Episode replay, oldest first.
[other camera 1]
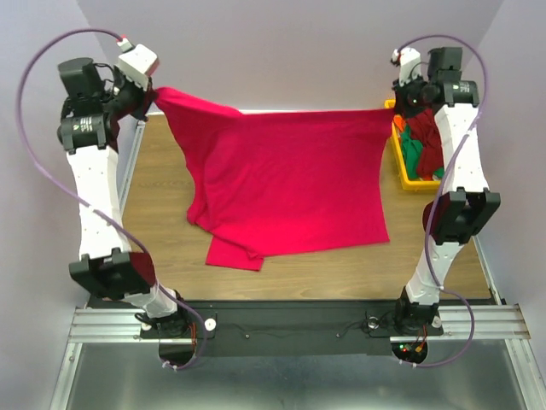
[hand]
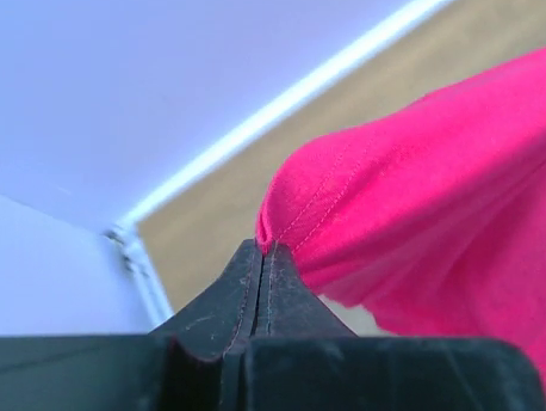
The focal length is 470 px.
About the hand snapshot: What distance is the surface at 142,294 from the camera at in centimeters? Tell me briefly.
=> 64.7 centimetres or so.
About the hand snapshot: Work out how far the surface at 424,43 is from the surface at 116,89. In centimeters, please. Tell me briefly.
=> They're about 39.3 centimetres apart.
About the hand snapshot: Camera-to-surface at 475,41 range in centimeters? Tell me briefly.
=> About 58.2 centimetres.
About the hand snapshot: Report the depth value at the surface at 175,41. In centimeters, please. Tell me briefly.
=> 48.6 centimetres from the camera.
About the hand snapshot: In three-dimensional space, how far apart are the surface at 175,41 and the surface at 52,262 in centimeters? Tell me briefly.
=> Around 28.6 centimetres, point to point.
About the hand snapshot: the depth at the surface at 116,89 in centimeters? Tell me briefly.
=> Around 49.5 centimetres.
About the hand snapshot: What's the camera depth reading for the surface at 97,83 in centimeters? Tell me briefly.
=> Close to 47.8 centimetres.
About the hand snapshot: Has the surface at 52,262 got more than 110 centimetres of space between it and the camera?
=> No.
